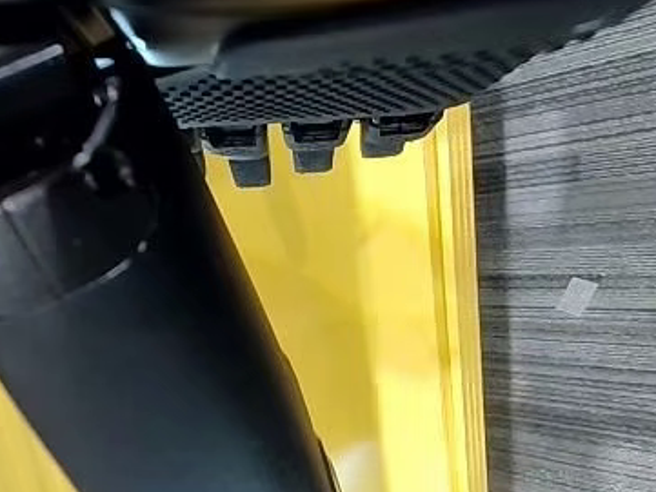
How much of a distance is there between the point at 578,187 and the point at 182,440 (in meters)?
0.64

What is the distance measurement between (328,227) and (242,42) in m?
0.51

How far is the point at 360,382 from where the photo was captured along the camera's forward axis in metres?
0.58

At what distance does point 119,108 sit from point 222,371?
0.03 metres

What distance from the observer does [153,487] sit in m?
0.07

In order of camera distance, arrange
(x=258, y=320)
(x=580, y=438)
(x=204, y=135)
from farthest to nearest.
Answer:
1. (x=580, y=438)
2. (x=204, y=135)
3. (x=258, y=320)

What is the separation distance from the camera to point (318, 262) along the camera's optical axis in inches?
23.01

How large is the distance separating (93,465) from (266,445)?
2.3 cm

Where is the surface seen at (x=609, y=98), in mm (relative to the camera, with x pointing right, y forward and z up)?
(276, 613, 143)

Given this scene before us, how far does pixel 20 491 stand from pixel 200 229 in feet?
0.67

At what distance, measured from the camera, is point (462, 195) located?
51.2 cm

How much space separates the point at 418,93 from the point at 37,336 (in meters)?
0.06

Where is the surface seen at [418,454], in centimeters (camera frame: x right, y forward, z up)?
(9.0, 55.0, -21.4)

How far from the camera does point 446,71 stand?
2.93 inches

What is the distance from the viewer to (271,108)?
0.300 feet

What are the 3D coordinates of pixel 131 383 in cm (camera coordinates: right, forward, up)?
(-2.3, 6.0, -1.6)

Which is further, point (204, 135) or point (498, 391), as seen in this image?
point (498, 391)

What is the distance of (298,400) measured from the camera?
8.0 centimetres

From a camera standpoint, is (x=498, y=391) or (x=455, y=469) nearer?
(x=455, y=469)

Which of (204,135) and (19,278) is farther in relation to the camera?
(204,135)

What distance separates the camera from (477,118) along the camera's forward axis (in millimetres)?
686

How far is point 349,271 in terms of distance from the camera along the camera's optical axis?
0.56 metres

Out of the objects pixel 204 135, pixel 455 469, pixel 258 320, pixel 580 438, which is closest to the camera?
pixel 258 320
